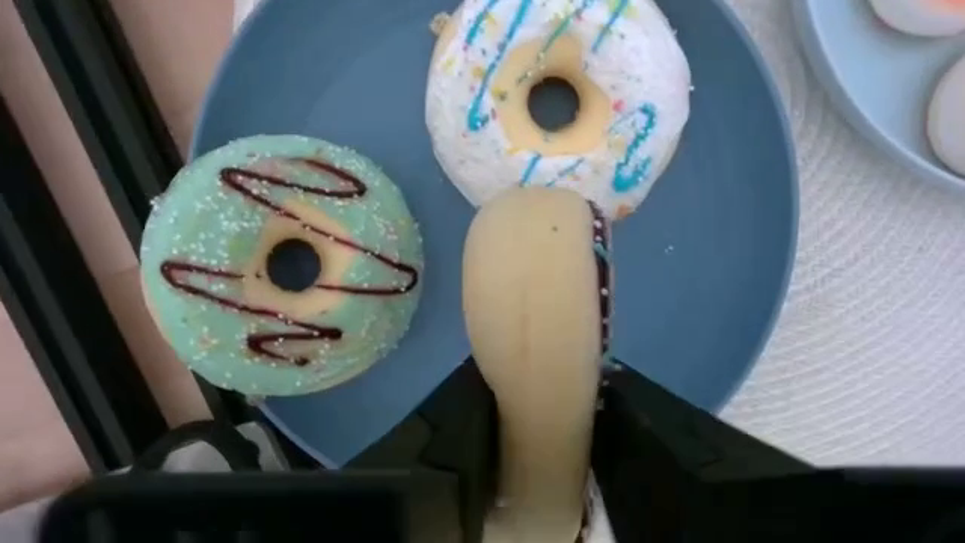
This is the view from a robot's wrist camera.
Question: Which way, up or down in the image, would the green-iced donut have to slide to end up at the light blue plate at x=323, y=73?
Answer: Up

Question: Quick one: the green-iced donut wider than 3.6 cm? Answer yes or no.
Answer: Yes

Question: Horizontally speaking, does the light blue plate at x=323, y=73 need to move left or right to be in the middle of the image?
Answer: Right

